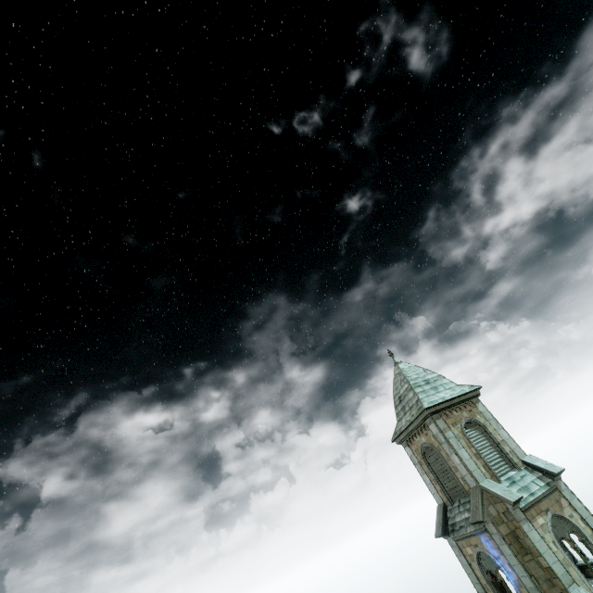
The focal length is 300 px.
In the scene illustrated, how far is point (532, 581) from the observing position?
1489cm

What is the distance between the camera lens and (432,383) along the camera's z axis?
23516 mm

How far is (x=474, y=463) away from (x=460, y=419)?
2887 millimetres

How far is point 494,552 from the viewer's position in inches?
657

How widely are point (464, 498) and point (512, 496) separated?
3415 mm

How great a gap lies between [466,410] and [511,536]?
23.4 ft

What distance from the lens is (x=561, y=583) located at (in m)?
14.3

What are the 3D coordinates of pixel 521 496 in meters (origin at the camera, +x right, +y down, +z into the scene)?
(12.36, 10.99, 16.31)

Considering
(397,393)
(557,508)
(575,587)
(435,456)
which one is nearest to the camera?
(575,587)

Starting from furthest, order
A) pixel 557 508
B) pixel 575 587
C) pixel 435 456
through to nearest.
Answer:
pixel 435 456 → pixel 557 508 → pixel 575 587

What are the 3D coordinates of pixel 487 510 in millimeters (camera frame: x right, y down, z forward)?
(10890, 12208, 16875)

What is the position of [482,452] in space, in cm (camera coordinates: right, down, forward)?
(1214, 1020, 1938)

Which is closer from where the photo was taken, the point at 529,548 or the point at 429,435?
the point at 529,548

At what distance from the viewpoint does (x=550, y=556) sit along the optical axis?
593 inches

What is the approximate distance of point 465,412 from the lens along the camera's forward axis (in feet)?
69.9

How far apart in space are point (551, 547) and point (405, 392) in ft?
35.9

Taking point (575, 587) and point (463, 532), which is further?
point (463, 532)

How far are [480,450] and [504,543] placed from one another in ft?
15.8

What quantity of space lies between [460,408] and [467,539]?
7.70 m

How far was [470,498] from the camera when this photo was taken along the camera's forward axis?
60.6ft

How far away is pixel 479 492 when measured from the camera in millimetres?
17422

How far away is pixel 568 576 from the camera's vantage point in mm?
14562

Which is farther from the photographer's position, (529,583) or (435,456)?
(435,456)
